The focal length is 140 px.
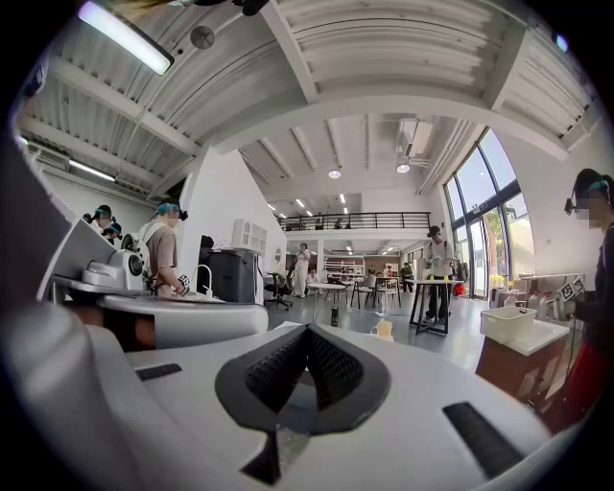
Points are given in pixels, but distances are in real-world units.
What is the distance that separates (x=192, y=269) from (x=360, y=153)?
7.122 metres

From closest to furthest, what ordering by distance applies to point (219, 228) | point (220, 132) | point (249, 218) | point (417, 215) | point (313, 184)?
point (220, 132), point (219, 228), point (249, 218), point (417, 215), point (313, 184)

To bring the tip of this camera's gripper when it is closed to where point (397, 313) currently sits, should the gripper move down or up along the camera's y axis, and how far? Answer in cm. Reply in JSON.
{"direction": "down", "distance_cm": 128.6}

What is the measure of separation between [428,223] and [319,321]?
6556 millimetres

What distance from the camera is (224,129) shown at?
144.4 centimetres

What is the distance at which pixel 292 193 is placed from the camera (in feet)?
25.131

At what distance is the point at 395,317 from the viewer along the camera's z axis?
232.3cm

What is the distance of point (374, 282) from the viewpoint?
308.2 centimetres

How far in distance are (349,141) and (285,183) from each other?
409.6cm

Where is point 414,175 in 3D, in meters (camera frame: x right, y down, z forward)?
(5.265, -3.613, 5.768)

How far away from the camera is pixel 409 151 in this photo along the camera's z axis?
362.9 cm

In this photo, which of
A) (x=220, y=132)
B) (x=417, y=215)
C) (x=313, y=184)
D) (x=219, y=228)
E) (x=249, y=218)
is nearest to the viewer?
(x=220, y=132)

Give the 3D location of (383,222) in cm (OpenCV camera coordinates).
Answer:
(345.7, -120.3, 619.8)

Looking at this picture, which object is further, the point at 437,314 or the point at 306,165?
the point at 306,165

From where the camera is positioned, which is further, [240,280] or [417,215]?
[417,215]

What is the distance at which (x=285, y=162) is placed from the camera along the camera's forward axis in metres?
6.556

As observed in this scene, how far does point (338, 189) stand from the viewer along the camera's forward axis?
6.978m

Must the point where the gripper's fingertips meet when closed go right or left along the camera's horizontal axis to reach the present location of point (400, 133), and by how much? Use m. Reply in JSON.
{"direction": "right", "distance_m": 3.065}

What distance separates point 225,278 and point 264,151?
652.5cm

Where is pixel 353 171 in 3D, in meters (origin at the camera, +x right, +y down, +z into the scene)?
(2.322, -3.995, 6.737)

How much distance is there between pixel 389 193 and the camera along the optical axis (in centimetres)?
627.5

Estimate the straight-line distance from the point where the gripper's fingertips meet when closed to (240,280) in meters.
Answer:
1.724

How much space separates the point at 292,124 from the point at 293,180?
6.837 m

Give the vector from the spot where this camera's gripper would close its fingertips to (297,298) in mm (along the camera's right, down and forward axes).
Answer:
(-279, 1329, 3797)

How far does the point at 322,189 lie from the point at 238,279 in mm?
6776

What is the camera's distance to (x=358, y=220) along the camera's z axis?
6674mm

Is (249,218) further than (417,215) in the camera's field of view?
No
